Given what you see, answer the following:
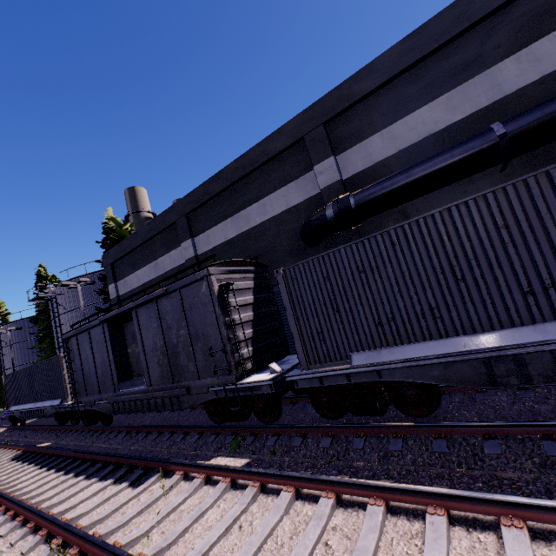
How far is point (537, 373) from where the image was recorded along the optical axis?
4.54 metres

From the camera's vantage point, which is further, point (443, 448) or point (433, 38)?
point (433, 38)

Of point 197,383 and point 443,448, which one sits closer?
point 443,448

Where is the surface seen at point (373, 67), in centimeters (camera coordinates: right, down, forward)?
(348, -764, 1008)

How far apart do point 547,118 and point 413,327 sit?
6299mm

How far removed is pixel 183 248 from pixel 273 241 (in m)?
6.16

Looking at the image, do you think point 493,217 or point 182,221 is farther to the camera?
point 182,221

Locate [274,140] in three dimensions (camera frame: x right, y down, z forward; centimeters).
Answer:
(-14, -618, 1248)

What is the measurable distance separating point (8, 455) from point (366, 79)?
73.7ft

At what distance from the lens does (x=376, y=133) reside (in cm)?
1036

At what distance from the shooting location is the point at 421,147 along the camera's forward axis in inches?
377

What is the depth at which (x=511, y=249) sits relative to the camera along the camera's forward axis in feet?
15.5

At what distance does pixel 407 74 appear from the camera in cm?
973

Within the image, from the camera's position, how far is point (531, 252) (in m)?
4.58

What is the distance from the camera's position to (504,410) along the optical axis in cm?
555

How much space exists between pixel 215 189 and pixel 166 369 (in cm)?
929

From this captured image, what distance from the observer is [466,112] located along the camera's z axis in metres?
8.85

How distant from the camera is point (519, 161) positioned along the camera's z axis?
821 cm

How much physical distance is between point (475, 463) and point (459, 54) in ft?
37.3

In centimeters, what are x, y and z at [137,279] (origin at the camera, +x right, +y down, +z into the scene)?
(-974, 9, 1930)

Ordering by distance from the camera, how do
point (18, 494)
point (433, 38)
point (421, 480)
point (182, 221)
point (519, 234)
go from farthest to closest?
point (182, 221) → point (433, 38) → point (18, 494) → point (519, 234) → point (421, 480)

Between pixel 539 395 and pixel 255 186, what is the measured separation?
12.2 m

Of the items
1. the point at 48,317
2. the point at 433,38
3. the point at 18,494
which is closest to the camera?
the point at 18,494
